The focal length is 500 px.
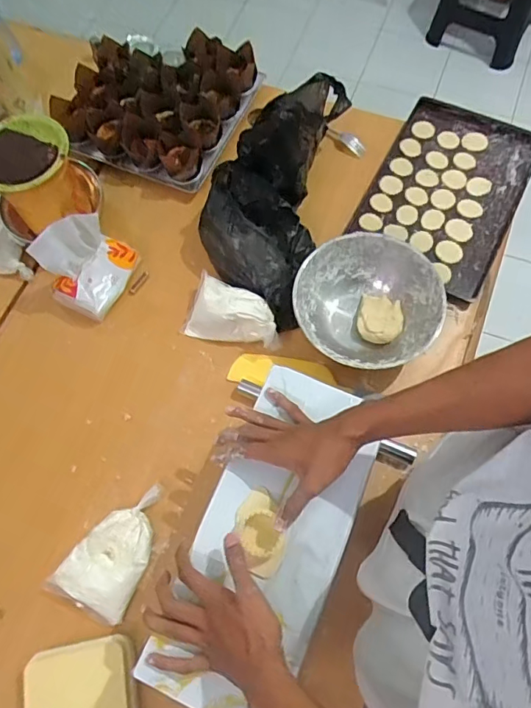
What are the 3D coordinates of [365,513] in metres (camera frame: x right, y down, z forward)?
(0.141, 0.224, 0.702)

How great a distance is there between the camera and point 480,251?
84.4 cm

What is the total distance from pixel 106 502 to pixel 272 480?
11.46 inches

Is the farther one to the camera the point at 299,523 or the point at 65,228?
the point at 65,228

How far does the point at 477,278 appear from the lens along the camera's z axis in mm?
828

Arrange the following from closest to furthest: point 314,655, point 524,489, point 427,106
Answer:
point 524,489, point 314,655, point 427,106

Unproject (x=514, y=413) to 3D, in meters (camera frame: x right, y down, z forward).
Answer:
(0.216, 0.052, 0.434)

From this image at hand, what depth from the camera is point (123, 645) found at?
63.9 cm

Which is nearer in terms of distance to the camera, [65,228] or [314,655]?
[314,655]

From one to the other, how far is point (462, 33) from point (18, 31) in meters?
1.66

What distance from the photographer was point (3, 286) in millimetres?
849

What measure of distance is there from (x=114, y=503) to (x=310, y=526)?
0.32m

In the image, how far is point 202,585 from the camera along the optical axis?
0.52 meters

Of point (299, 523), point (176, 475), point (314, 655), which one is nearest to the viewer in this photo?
point (299, 523)

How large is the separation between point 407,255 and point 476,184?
0.24 meters

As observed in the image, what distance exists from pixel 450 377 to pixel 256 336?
14.65 inches

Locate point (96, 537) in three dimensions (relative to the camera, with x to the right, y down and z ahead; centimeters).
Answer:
(-23.1, 25.1, 68.3)

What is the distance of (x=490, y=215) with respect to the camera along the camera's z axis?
863mm

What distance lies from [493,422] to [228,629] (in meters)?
0.32

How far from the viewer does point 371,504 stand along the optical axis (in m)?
0.70

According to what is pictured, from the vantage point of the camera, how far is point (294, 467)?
1.746ft

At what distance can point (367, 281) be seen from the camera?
32.40 inches

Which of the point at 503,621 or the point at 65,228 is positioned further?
the point at 65,228
